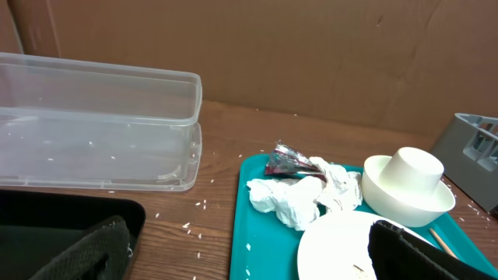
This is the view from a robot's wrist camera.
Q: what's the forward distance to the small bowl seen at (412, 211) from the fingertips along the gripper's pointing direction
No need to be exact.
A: Roughly 0.17 meters ahead of the tips.
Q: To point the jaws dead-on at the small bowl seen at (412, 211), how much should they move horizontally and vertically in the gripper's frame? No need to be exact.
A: Go 0.20 meters to the right and 0.14 meters down.
